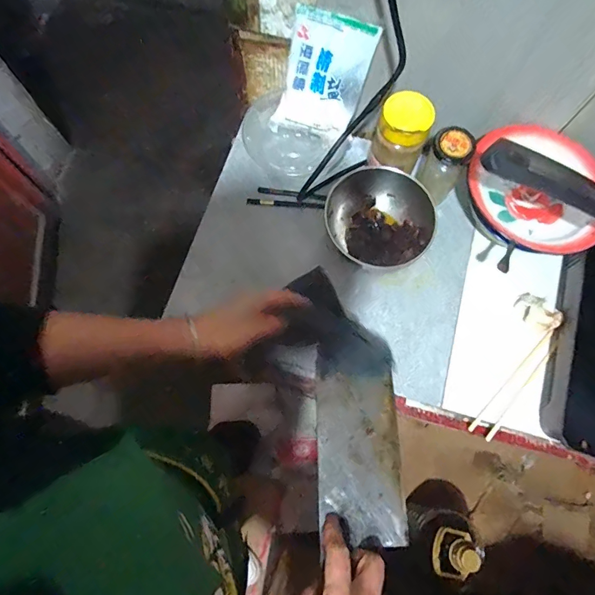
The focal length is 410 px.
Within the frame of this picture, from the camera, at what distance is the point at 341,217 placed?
0.573 m

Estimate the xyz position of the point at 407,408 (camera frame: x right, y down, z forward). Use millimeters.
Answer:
(149, 149, 544)

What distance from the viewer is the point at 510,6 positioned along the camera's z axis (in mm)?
425

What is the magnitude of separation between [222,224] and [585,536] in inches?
50.69

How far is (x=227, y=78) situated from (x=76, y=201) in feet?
3.048

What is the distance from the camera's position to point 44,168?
1.292 m

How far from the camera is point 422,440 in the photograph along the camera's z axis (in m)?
1.181

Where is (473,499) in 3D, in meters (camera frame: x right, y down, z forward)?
(0.489, 0.562, 1.116)

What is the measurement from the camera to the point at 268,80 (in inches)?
24.29

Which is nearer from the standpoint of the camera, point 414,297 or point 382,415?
point 382,415

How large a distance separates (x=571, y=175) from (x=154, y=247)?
3.855ft

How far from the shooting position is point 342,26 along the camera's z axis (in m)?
0.482

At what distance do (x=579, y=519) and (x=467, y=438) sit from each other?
0.360 metres

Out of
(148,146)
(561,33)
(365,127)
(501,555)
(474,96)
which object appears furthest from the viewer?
(501,555)

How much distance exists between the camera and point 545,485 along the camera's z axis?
112.4 cm

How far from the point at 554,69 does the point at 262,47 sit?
37.3cm

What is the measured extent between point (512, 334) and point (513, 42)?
1.184 ft

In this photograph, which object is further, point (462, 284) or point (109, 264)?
point (109, 264)

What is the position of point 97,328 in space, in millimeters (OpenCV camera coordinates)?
(-181, 28, 375)

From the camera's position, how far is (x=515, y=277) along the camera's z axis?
57.5 cm

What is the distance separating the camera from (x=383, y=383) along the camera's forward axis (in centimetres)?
47.6

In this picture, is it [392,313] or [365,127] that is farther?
[365,127]

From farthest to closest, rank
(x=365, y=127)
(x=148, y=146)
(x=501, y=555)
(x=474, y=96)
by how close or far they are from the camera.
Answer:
(x=501, y=555) → (x=148, y=146) → (x=365, y=127) → (x=474, y=96)
